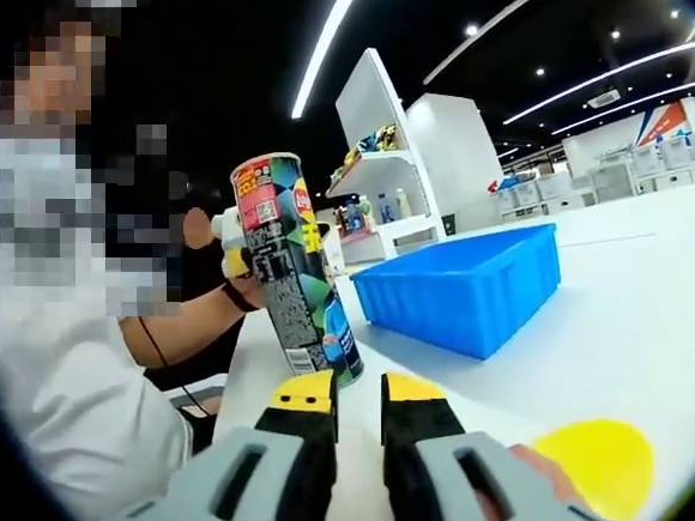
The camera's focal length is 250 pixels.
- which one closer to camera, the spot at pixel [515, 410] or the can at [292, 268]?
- the spot at pixel [515, 410]
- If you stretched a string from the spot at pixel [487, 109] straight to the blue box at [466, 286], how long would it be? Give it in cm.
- 524.9 centimeters
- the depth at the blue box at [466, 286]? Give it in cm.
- 15.6 centimeters
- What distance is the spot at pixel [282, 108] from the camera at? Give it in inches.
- 112.0 inches
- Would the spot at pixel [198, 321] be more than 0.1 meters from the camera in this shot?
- yes
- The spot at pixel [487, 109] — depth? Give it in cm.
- 368.3 centimeters
